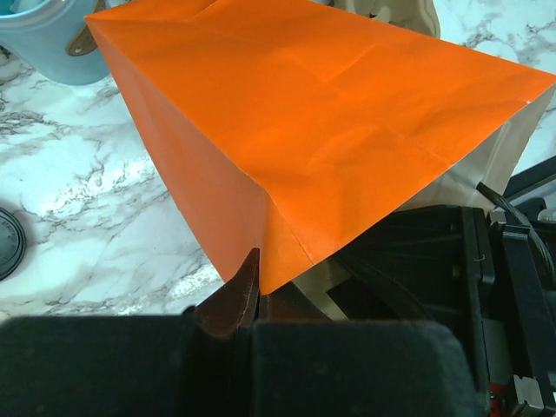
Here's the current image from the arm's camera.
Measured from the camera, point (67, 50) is 29.4 cm away.
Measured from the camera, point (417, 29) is 38.4 cm away.
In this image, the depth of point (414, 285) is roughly 14.8 cm.
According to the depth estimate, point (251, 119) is 14.6 cm from the camera.
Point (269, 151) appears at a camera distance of 13.5 cm.
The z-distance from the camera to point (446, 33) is 46.9 cm.
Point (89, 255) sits 39.2 cm from the camera.
